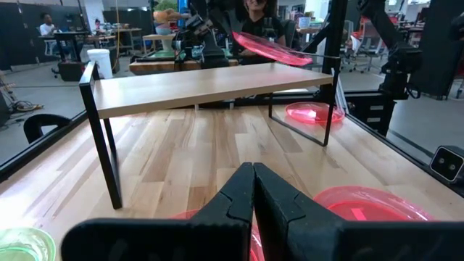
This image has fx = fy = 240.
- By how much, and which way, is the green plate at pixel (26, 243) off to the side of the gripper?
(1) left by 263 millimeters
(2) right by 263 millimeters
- (1) left by 263 millimeters
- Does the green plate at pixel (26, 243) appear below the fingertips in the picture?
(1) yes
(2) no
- (1) yes
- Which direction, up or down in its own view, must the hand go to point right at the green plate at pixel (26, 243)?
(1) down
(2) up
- (1) down
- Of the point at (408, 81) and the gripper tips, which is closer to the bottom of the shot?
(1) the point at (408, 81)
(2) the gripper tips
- (2) the gripper tips
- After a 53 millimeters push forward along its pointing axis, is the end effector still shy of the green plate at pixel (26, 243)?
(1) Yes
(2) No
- (1) Yes
